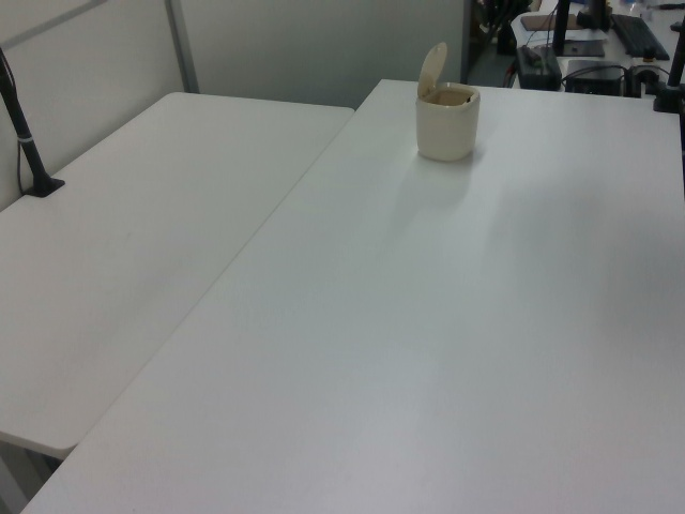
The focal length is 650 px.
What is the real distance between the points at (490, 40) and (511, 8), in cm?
7.3
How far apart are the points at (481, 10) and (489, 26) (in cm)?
5.6
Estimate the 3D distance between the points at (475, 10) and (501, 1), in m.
0.046
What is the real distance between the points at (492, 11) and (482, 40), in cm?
6.3
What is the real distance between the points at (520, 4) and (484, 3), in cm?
9.4
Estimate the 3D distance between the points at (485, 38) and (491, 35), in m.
0.014
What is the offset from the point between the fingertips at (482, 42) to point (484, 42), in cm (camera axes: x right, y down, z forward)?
0.0, 0.6, -1.7
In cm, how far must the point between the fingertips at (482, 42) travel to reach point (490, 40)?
1.8
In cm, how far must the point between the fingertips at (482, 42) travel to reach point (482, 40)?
1.9
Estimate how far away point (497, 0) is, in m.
1.143
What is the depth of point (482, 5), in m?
1.134
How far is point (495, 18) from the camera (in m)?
1.172
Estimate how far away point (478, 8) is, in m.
1.139
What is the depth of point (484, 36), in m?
1.216
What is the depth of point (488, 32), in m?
1.205
